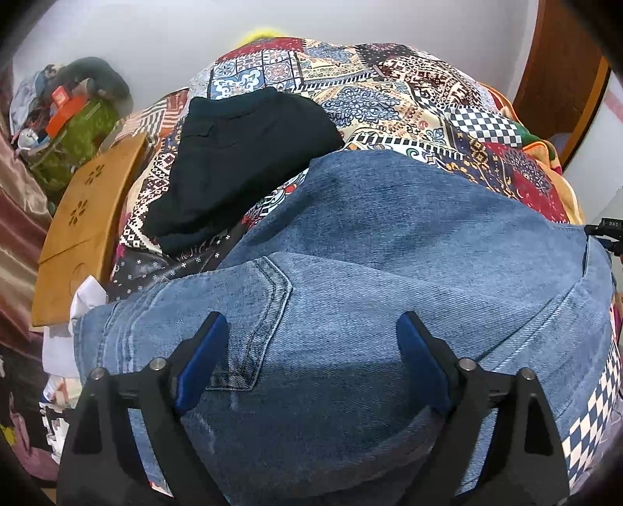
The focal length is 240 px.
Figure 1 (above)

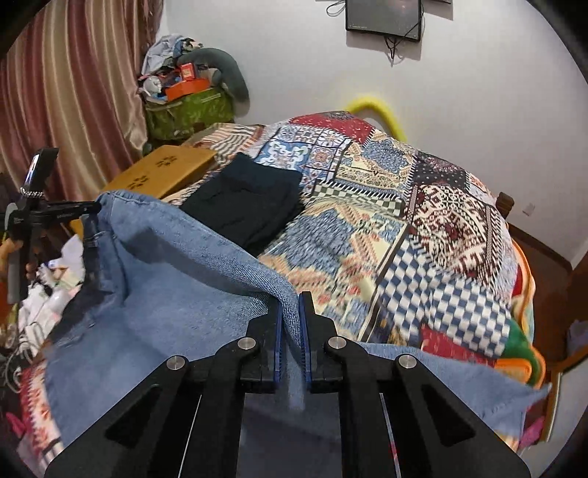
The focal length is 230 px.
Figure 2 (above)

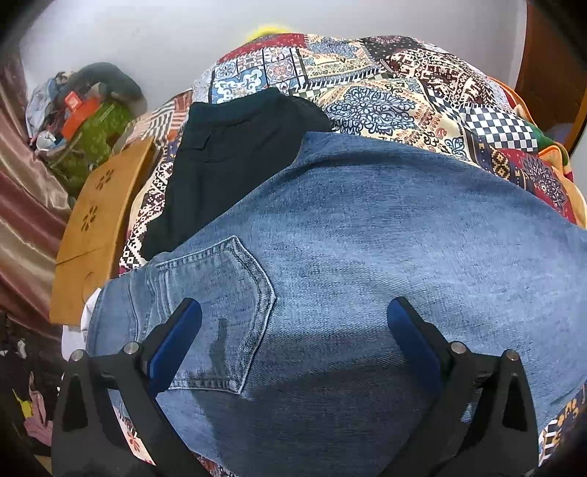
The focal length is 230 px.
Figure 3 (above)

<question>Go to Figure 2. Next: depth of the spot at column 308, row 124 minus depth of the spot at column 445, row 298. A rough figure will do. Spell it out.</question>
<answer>Three hundred millimetres.</answer>
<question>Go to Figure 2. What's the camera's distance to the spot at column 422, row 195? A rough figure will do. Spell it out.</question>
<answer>Four hundred seven millimetres.</answer>
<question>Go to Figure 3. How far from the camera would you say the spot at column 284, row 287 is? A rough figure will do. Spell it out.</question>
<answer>One hundred twenty-four millimetres.</answer>
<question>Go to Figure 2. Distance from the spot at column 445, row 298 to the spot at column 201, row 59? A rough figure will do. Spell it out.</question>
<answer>One thousand six hundred ninety-seven millimetres.</answer>
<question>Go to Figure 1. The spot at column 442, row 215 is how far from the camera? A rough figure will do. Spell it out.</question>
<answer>One hundred thirty-two millimetres.</answer>
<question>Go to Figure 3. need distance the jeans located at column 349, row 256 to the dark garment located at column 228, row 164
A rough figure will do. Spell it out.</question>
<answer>One hundred ninety-two millimetres.</answer>
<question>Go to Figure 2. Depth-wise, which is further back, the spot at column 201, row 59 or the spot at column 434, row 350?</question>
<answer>The spot at column 201, row 59.</answer>
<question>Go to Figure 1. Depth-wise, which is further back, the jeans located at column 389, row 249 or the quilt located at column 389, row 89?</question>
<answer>The quilt.</answer>
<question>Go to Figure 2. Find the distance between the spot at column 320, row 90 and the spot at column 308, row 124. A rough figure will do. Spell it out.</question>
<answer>Eight hundred thirty-five millimetres.</answer>
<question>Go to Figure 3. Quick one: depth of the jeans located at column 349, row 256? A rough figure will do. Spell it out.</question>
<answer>One hundred twenty-four millimetres.</answer>
